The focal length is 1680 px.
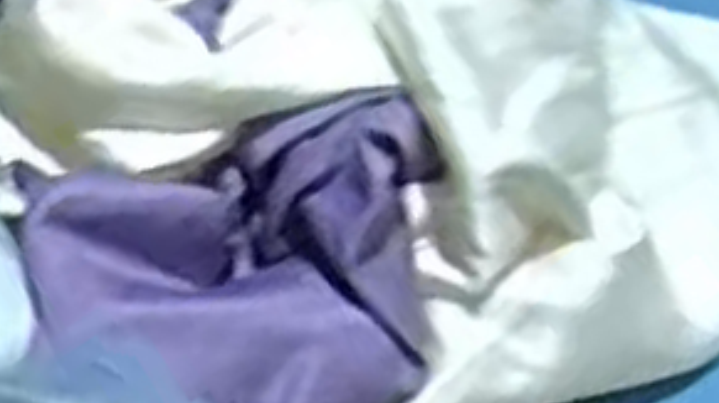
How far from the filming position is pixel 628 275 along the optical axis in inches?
24.34

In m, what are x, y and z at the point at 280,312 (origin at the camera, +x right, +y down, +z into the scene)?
(-0.027, 0.037, 0.566)

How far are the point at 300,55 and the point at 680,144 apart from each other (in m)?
0.171

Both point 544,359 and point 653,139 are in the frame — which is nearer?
point 544,359

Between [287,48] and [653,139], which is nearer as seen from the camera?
[287,48]

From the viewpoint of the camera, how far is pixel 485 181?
582 millimetres

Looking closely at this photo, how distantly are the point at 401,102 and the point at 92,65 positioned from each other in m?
0.114

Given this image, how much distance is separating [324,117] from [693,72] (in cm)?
17.8

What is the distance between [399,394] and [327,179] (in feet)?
0.260

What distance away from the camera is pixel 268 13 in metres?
0.616

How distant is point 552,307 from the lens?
1.976ft

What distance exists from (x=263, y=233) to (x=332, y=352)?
6.2 cm

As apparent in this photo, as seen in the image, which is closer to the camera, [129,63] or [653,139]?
[129,63]

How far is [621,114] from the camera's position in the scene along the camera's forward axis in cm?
68.6

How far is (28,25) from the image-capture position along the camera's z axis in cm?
62.4

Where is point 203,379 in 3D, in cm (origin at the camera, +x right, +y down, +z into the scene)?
(-5.1, 5.8, 54.9)

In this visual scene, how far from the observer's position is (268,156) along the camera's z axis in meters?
0.607

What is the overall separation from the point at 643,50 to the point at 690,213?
0.071m

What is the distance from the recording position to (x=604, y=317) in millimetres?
612

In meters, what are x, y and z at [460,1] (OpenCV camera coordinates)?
(0.036, -0.071, 0.596)

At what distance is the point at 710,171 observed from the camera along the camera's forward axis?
680mm
